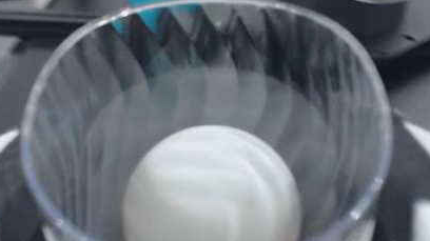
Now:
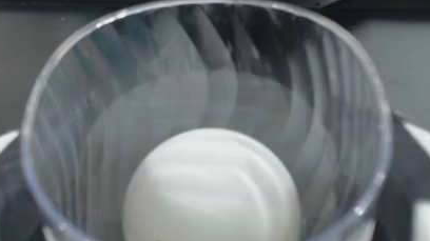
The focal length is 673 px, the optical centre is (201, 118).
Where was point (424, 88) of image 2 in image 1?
out of view
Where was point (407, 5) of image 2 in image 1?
out of view
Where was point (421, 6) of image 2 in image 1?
out of view
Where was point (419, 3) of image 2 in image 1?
out of view
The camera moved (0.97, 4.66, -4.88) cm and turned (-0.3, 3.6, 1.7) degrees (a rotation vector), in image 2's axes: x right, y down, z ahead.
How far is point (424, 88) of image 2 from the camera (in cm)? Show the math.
In image 1: out of view, so can't triangulate
Depth by eye ~ 58.2 cm
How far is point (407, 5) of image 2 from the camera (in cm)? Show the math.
In image 1: out of view, so can't triangulate
Depth by eye ~ 70.4 cm
